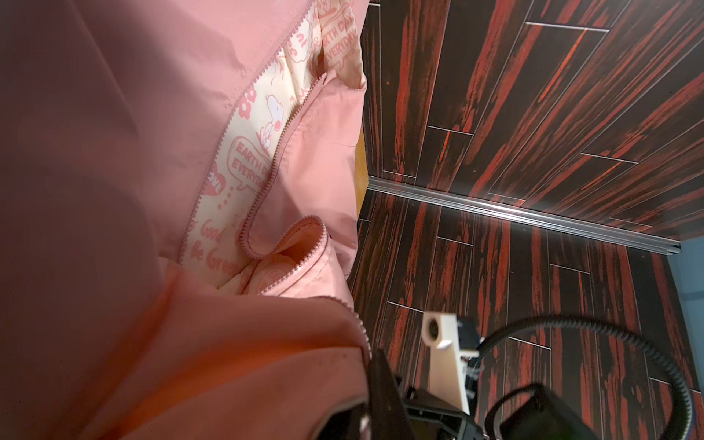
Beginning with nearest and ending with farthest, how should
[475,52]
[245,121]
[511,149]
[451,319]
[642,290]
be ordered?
1. [245,121]
2. [451,319]
3. [475,52]
4. [511,149]
5. [642,290]

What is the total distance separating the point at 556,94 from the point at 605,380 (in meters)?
0.674

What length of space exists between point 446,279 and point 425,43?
0.567 meters

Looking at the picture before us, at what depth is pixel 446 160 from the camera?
2.248 feet

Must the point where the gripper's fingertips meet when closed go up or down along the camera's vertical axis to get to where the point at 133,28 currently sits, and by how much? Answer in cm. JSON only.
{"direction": "up", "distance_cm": 13.7}

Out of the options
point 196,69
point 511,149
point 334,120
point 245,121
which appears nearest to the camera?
point 196,69

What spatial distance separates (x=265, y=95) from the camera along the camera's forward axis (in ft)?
0.739

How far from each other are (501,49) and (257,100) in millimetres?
407

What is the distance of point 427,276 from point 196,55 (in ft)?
2.354

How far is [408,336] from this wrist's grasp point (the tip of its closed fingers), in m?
0.660

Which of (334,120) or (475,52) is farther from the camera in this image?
(475,52)

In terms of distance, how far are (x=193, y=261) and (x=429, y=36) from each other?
469 millimetres

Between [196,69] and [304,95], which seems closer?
[196,69]

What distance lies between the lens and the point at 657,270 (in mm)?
722

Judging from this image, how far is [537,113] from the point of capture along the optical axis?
48.6 centimetres

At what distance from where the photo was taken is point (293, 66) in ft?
0.759

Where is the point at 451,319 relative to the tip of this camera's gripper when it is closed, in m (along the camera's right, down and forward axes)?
(0.087, 0.035, 0.148)

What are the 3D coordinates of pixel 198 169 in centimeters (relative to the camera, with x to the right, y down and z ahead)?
(-11.7, -3.7, 17.4)

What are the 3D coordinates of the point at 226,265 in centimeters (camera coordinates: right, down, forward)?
(-12.4, 3.5, 22.4)

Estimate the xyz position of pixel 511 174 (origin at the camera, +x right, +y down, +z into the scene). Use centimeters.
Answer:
(39.4, -12.5, 65.9)

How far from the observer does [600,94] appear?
1.382 feet

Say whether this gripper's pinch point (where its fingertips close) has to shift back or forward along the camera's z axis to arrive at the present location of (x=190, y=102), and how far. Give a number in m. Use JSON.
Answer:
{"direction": "forward", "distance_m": 0.057}

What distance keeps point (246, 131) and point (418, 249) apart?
655 millimetres

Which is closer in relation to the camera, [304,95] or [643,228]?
[304,95]

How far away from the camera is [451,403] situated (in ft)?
0.720

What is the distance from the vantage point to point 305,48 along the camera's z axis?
0.224 m

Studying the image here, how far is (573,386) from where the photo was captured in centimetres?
62.8
